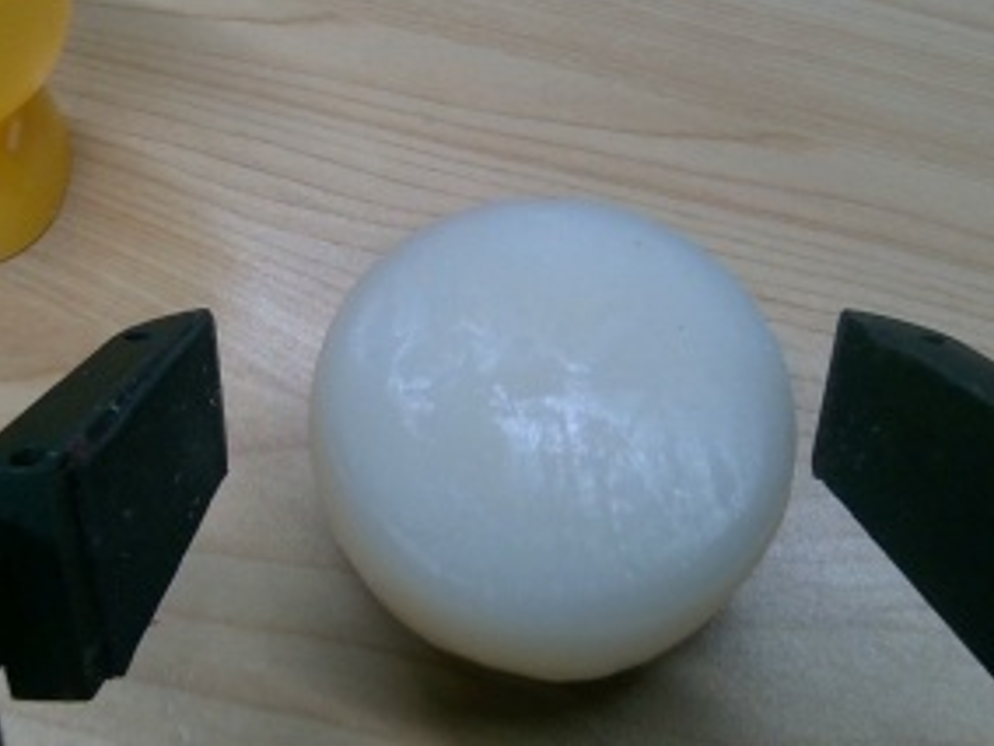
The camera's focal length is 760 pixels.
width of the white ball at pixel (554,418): 0.062 m
